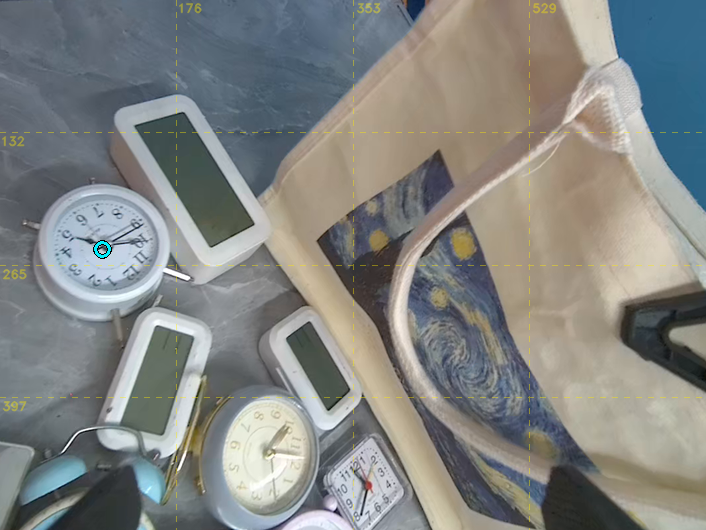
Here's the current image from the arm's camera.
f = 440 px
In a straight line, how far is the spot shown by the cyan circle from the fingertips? 0.276 m
